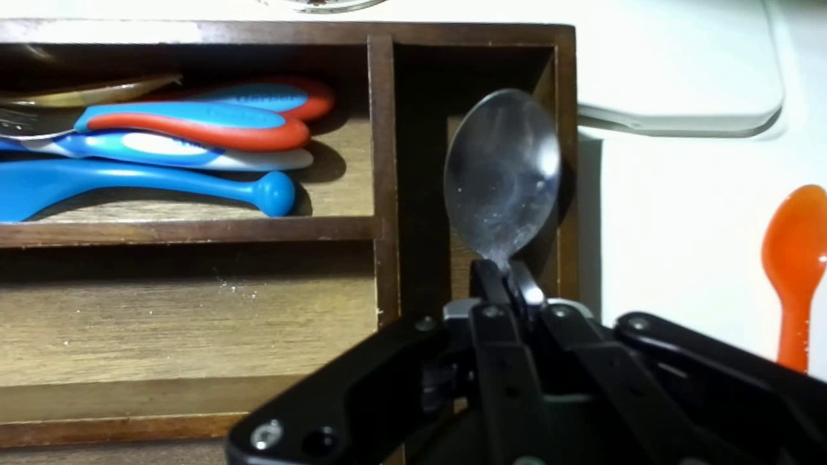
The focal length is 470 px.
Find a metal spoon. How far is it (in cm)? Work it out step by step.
Pixel: (503, 170)
Opposite edges: (476, 252), (541, 105)
Span in pixels = √((541 - 476)² + (252 - 105)²) = 161 px
Actual span ≈ 5.7 cm
Distance = focal length × actual span / span in pixels = 470 × 5.7 / 161 = 16.6 cm
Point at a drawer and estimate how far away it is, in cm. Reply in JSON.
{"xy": [566, 70], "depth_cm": 17.7}
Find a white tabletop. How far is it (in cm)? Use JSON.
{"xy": [679, 227], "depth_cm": 23.6}
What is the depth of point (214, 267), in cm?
21.2
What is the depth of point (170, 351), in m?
0.212
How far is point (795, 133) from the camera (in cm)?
25.2
